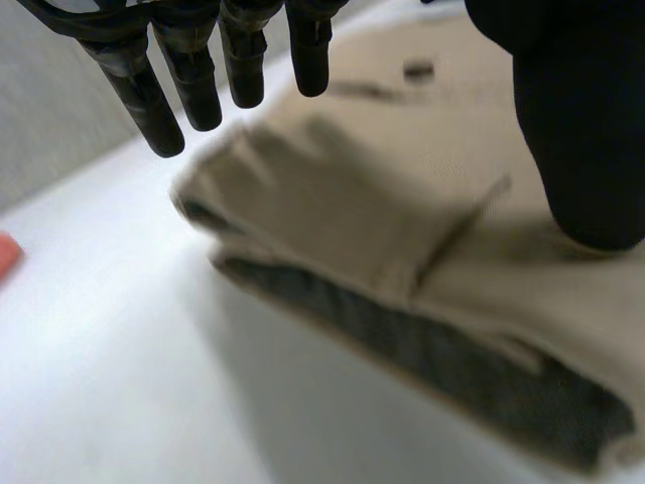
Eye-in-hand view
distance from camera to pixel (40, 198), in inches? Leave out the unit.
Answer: 22
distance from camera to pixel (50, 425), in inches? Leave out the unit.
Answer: 7
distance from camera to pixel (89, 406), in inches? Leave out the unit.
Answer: 7
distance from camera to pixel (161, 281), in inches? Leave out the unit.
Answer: 10
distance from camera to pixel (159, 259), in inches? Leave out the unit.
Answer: 11
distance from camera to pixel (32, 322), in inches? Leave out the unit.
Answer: 11
